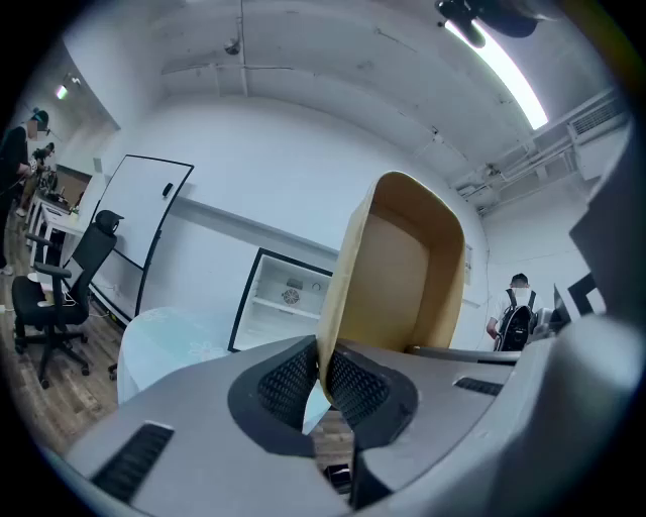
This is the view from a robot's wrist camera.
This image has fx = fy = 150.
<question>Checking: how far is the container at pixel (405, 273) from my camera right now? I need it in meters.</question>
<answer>about 0.137 meters</answer>
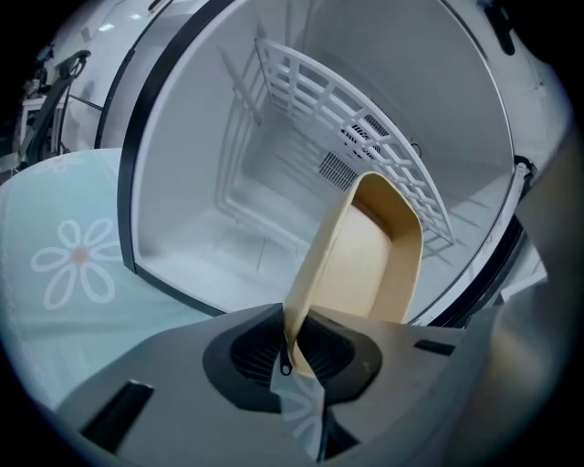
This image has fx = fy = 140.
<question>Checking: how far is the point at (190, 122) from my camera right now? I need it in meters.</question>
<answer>about 0.071 meters</answer>
